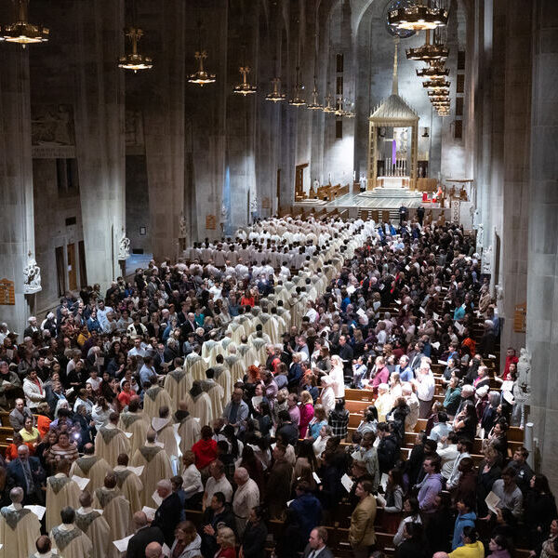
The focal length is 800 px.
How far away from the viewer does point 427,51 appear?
2347 cm

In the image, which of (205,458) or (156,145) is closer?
(205,458)

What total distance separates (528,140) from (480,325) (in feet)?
15.8

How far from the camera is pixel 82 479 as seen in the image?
1011 centimetres

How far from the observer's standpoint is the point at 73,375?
13953 millimetres

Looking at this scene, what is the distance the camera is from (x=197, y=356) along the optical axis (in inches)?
595

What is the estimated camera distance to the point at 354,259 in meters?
26.9

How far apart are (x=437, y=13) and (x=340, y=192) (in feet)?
129

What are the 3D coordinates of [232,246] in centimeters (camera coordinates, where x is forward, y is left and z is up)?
(2891, 169, 116)

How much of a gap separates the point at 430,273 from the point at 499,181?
3.43 metres

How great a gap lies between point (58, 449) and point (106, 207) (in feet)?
48.0

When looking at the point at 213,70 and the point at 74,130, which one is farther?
the point at 213,70

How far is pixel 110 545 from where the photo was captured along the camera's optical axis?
9414 mm

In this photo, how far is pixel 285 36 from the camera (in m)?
47.4

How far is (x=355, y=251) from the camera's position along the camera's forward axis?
27.5 m

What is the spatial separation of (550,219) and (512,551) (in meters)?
5.77

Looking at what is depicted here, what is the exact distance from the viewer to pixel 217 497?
29.5 ft

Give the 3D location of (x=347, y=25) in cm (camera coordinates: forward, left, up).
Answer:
(5734, -488, 1811)

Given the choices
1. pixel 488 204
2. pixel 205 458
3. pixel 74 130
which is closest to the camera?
pixel 205 458

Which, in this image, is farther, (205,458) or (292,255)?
(292,255)

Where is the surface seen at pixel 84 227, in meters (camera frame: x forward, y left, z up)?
(24.55, 5.96, 1.58)

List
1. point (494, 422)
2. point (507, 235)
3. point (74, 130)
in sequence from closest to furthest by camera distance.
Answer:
point (494, 422) → point (507, 235) → point (74, 130)

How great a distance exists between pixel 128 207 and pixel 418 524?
29.2 m
